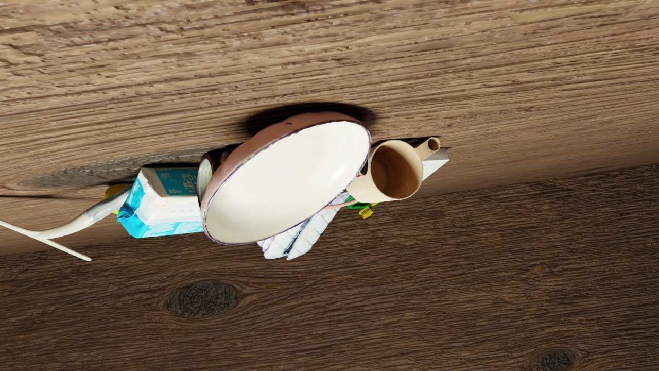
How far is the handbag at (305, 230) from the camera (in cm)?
88.4
